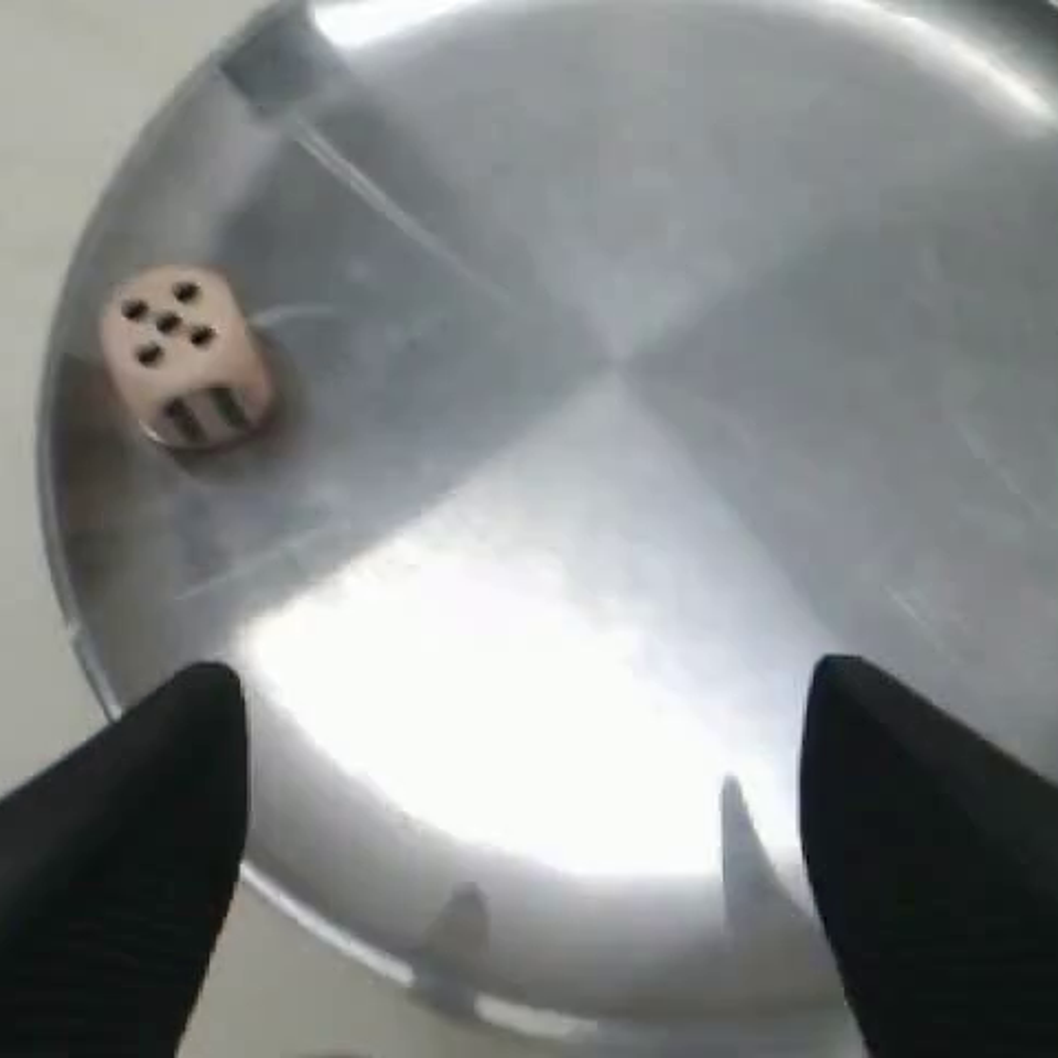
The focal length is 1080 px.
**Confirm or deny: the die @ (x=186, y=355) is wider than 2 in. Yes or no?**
No.

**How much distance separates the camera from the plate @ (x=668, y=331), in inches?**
Maybe 9.7 in.

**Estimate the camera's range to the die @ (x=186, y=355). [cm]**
It's roughly 23.2 cm from the lens.

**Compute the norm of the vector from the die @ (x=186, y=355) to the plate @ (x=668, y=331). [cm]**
About 10.7 cm apart.

